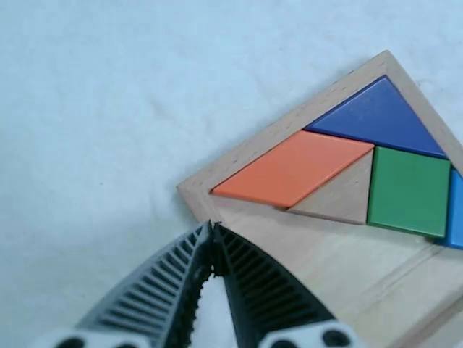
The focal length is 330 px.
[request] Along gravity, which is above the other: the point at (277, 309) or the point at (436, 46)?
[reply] The point at (277, 309).
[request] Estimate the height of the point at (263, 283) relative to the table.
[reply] Around 50 mm.
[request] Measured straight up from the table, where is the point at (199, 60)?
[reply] Around 0 mm.
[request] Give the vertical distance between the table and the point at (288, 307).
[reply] Around 58 mm.
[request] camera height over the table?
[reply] Around 148 mm.
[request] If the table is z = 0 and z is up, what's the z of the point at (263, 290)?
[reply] Around 52 mm.
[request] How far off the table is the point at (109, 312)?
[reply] Around 58 mm.
